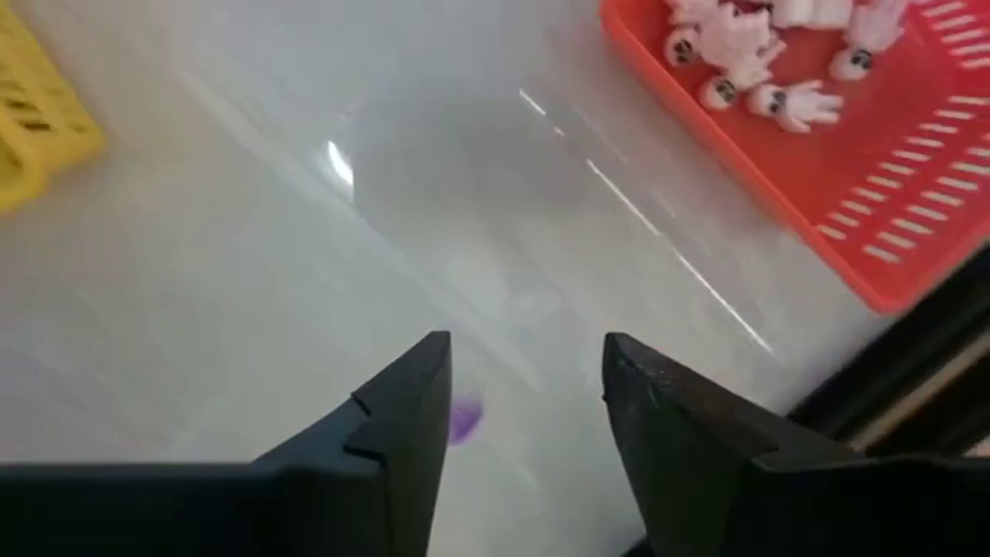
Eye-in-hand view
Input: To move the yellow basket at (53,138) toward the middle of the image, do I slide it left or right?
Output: right
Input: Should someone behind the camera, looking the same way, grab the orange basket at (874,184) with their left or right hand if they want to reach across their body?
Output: left
